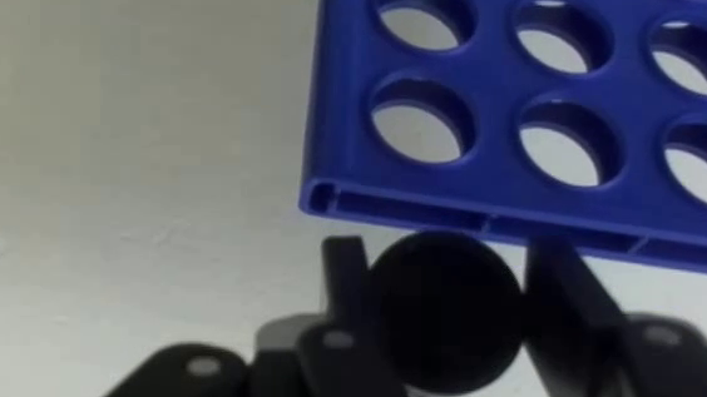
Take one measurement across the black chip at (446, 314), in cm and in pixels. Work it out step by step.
Physical size ≈ 3.0 cm
Edges: (446, 232), (446, 396)
Size in the image = 396 - 232 = 164 px
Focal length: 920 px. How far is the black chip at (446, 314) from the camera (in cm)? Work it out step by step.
Distance = focal length · physical size / size in the image = 920 · 3.0 / 164 = 16.8 cm
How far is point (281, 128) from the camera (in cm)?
35.0
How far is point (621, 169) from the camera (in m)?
0.204
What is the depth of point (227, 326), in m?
0.307
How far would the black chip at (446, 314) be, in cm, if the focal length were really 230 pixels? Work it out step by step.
Distance = focal length · physical size / size in the image = 230 · 3.0 / 164 = 4.2 cm
